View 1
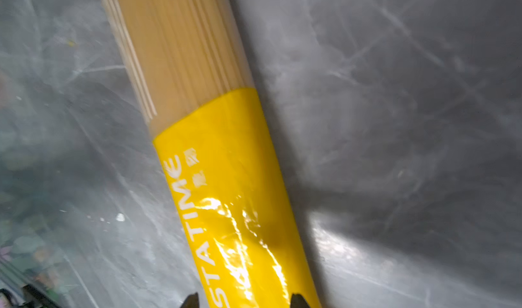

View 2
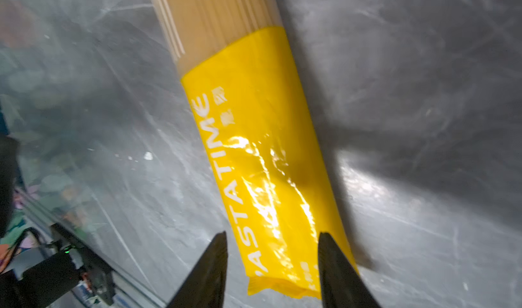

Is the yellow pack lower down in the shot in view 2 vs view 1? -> No
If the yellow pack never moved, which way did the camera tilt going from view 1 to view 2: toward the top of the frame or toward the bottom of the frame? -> Toward the bottom of the frame
